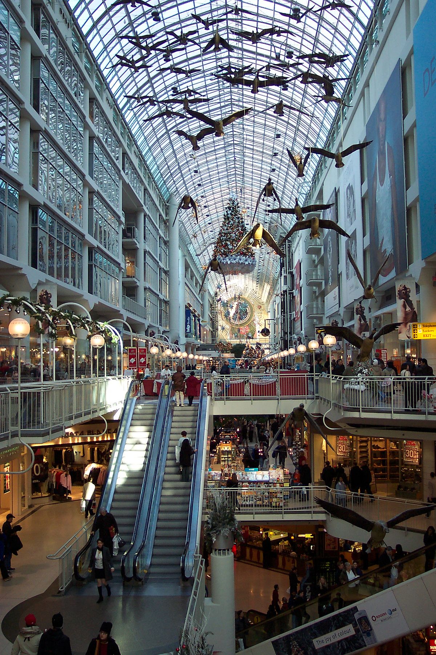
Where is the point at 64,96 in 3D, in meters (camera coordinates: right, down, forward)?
(-6.76, -10.14, 25.86)

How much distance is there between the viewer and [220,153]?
209 ft

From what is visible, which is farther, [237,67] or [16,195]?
[237,67]

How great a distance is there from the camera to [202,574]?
40.0 feet

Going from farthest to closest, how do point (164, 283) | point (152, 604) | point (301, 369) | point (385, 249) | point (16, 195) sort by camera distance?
point (164, 283)
point (301, 369)
point (385, 249)
point (16, 195)
point (152, 604)

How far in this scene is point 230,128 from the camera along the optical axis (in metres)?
58.1

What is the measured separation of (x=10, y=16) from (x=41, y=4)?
375cm

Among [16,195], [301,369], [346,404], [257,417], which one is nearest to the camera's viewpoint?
[346,404]

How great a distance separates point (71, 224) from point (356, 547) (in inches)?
714

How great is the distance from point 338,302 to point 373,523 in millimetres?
25900

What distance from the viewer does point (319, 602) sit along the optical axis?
1266 cm

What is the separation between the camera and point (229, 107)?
5303 centimetres

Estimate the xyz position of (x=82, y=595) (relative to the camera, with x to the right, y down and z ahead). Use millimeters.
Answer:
(-2811, 5543, 12156)

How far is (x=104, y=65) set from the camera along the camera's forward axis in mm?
33938

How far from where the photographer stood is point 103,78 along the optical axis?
111 ft

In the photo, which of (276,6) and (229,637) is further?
(276,6)

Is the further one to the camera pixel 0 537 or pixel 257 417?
pixel 257 417

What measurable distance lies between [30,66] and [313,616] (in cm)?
2039

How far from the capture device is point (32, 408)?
12.1m

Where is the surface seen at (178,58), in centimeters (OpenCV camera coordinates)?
(-279, -1899, 4147)

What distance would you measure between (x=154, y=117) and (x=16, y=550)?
18.7 meters

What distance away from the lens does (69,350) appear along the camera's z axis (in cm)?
1906

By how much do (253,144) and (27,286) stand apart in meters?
44.2
